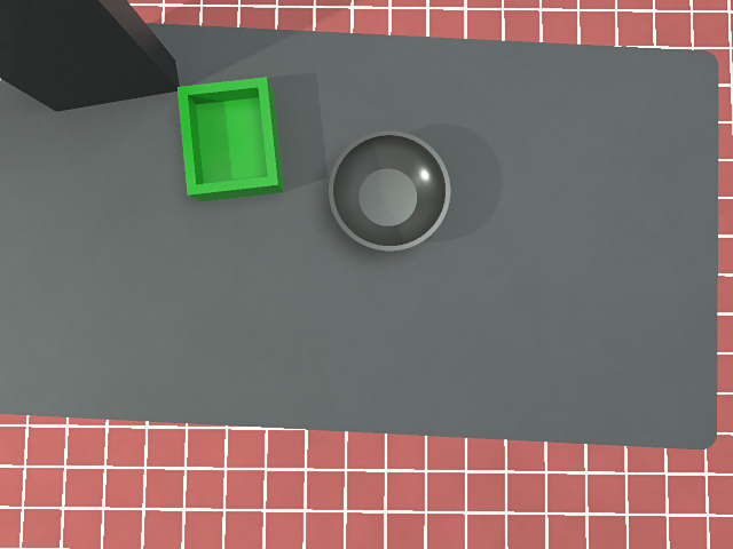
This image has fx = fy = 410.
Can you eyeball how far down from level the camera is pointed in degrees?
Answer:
87 deg.
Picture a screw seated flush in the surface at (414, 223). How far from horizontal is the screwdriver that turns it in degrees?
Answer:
56 deg.
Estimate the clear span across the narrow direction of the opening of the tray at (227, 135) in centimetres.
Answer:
5cm.
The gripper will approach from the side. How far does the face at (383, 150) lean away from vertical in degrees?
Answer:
46 deg.
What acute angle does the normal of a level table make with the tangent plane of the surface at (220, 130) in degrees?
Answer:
90 deg.
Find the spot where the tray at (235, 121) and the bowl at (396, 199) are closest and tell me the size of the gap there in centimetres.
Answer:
4cm.
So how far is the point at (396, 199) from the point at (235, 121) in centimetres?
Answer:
14cm.
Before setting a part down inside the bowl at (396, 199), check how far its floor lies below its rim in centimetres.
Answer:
2cm.
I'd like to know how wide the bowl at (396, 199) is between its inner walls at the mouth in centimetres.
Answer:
8cm.
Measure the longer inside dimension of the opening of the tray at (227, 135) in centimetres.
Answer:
7cm.
